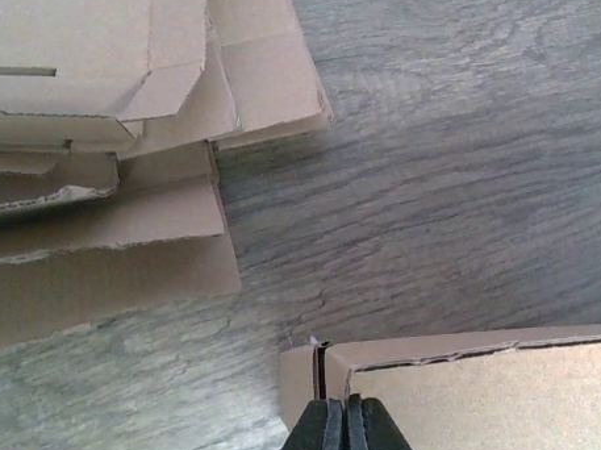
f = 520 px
1. Is the separation between point 30,430 and the camera under 50 centimetres? Reply YES or NO.
YES
2. how far away is point 505,278 from the camera in this shot
No need to be exact.
The estimated depth of point 505,278 from the camera is 26 centimetres.
3. How far is point 17,334 from where the picture was taken? No need to be exact.
Relative to the camera, point 17,334 sits at a depth of 20 centimetres.
4. Checking: how far is point 259,279 from my camera right now? No need to be exact.
The camera is separated from point 259,279 by 25 centimetres.
5. closest to cam between point 283,359 and point 257,30?
Of point 283,359 and point 257,30, the lower depth value goes to point 283,359.
6. Along the viewing direction, how far away is point 69,430? No need to be exact.
Along the camera's viewing axis, point 69,430 is 22 centimetres out.
